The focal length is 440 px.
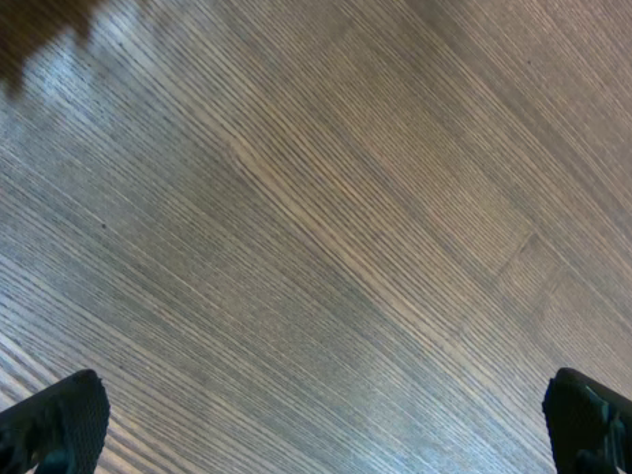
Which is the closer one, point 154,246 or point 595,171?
point 154,246

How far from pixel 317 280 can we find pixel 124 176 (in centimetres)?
10.5

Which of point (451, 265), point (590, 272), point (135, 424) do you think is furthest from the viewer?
point (590, 272)

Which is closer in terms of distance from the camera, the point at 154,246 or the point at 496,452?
the point at 154,246

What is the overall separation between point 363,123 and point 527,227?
0.121 metres

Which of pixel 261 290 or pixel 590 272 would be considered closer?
pixel 261 290

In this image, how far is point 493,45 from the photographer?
26.0 cm

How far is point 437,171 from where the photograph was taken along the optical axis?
250mm

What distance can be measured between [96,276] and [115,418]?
66mm

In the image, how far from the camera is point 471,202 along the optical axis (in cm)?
25.6

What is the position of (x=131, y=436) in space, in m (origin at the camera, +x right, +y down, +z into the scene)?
(-0.085, 0.092, 0.206)

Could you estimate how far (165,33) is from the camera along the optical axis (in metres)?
0.210

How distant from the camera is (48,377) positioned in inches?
7.75

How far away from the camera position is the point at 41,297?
196 mm

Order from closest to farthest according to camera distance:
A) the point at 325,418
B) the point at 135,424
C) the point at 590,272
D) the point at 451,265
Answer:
the point at 135,424 < the point at 325,418 < the point at 451,265 < the point at 590,272

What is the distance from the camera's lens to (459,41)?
254 mm

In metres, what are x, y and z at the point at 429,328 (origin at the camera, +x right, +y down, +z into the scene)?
(0.064, 0.052, 0.249)

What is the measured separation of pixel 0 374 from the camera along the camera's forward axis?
19.2 cm

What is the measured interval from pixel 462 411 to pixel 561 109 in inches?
7.74

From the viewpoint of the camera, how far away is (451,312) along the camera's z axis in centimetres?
25.3

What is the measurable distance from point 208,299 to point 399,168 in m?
0.122

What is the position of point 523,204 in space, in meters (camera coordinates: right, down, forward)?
(0.127, -0.020, 0.266)

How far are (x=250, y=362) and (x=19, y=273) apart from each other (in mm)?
110
